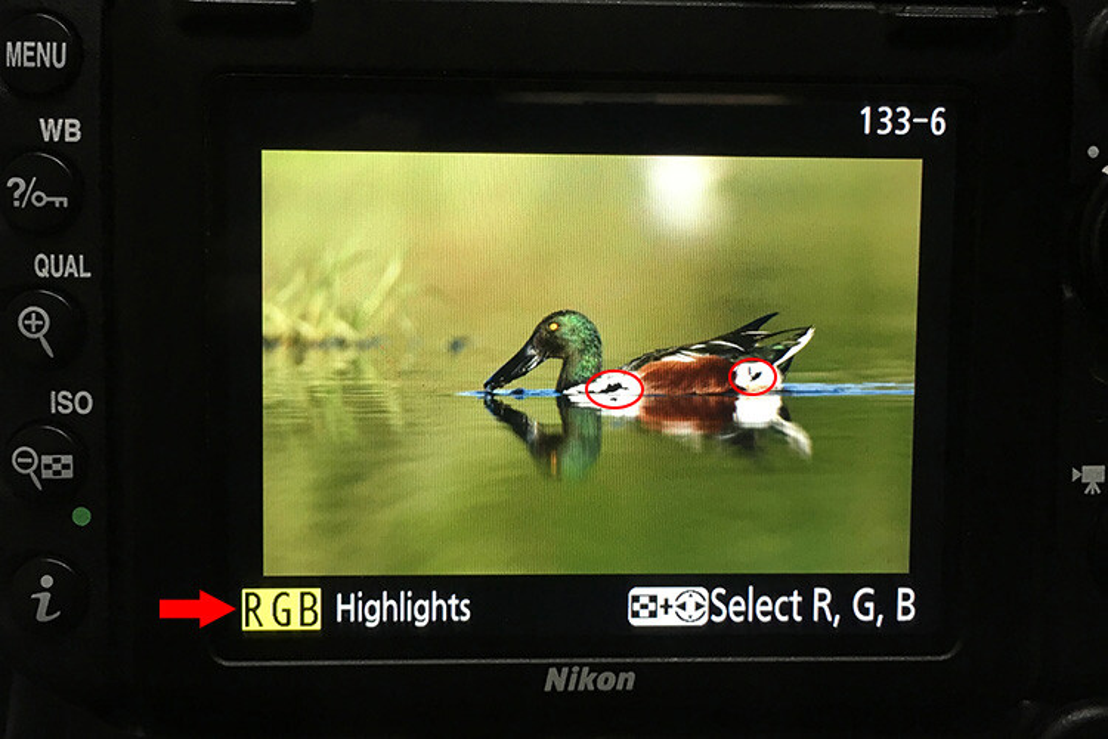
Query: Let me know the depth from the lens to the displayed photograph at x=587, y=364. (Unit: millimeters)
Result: 139 millimeters
